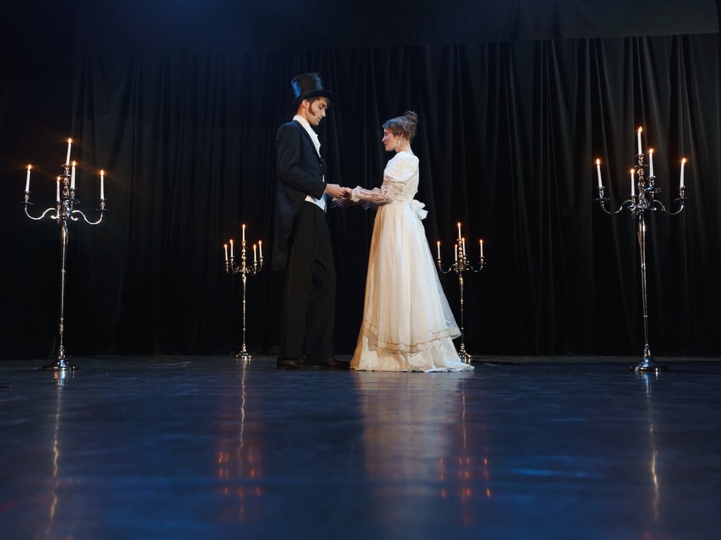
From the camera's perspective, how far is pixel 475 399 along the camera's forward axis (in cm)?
199

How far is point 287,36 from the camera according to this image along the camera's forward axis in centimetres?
672

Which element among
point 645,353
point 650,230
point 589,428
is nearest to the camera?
point 589,428

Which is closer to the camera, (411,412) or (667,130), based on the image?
(411,412)

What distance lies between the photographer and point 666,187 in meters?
6.35

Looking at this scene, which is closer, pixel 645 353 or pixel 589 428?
pixel 589 428

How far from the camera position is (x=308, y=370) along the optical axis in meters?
3.57

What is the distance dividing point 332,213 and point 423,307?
9.91ft

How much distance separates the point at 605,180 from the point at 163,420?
18.8 ft

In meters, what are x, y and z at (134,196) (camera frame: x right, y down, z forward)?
(-2.31, -0.75, 6.81)

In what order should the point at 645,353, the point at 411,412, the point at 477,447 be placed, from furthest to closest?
the point at 645,353 > the point at 411,412 > the point at 477,447

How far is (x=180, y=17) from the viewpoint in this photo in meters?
6.83

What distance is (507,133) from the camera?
21.4ft

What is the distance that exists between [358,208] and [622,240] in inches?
98.2

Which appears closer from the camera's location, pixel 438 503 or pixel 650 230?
pixel 438 503

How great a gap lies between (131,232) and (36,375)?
3.56m

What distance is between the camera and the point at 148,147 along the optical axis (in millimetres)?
6874

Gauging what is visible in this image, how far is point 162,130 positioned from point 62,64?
114cm

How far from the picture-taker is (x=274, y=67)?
6.86 metres

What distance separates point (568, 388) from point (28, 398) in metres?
1.79

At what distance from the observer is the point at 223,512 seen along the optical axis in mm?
711

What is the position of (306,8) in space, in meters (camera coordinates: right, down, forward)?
(-0.54, -2.61, 6.68)

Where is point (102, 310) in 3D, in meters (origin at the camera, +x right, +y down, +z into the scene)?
(-2.56, 0.41, 6.61)
